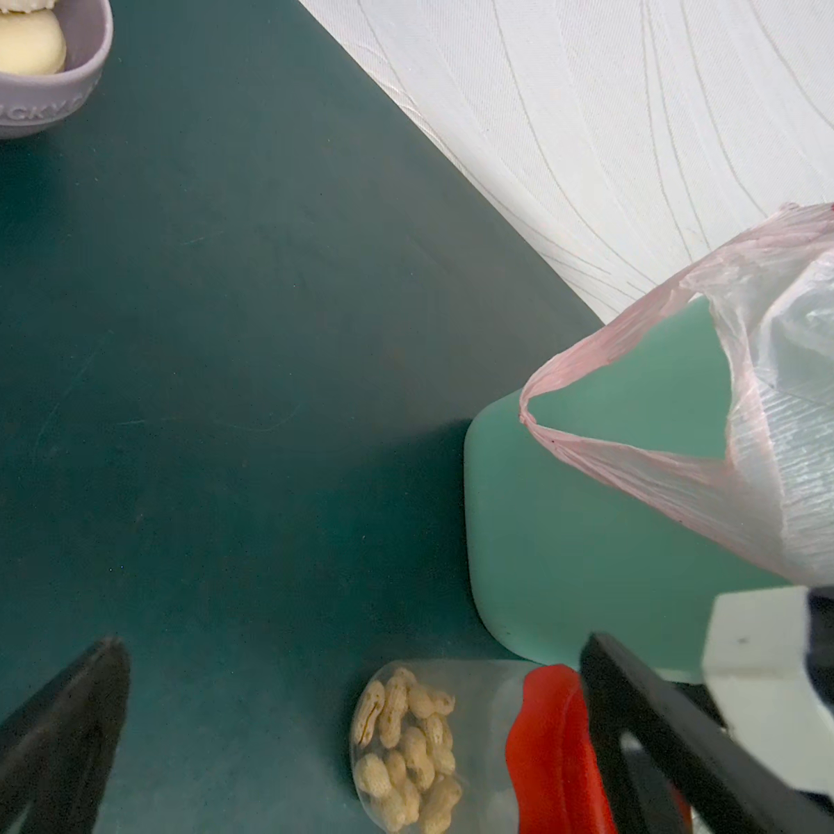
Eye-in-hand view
- please estimate depth for the upright red-lidded jar located at (416, 752)
A. 16.0 cm
B. 23.2 cm
- B. 23.2 cm
- What translation, sideways and vertical only, points the jaws at the upright red-lidded jar located at (416, 752)?
A. right: 3.2 cm and up: 16.2 cm
B. left: 3.2 cm and up: 16.2 cm
C. right: 3.2 cm and down: 16.2 cm
D. left: 3.2 cm and down: 16.2 cm
- C. right: 3.2 cm and down: 16.2 cm
